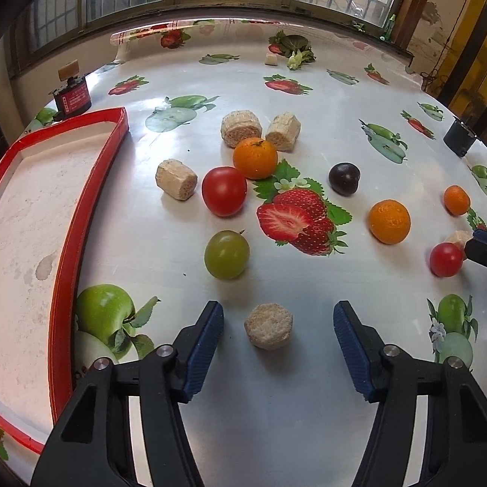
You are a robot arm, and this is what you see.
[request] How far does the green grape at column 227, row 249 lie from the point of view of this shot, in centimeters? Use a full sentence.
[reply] The distance from the camera to the green grape at column 227, row 249 is 12.2 centimeters.
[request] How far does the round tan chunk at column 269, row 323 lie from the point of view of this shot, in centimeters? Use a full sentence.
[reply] The distance from the camera to the round tan chunk at column 269, row 323 is 10.9 centimeters.
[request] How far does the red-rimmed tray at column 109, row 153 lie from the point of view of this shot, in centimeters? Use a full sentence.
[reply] The distance from the camera to the red-rimmed tray at column 109, row 153 is 14.6 centimeters.
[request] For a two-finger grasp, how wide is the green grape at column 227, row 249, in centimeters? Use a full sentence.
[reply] The green grape at column 227, row 249 is approximately 2.4 centimeters in width.
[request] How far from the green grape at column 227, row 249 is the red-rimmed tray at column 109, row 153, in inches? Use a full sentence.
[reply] A string stretched from the red-rimmed tray at column 109, row 153 to the green grape at column 227, row 249 would measure 5.7 inches.
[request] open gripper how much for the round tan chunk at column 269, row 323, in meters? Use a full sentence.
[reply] The width across the round tan chunk at column 269, row 323 works out to 0.023 meters.
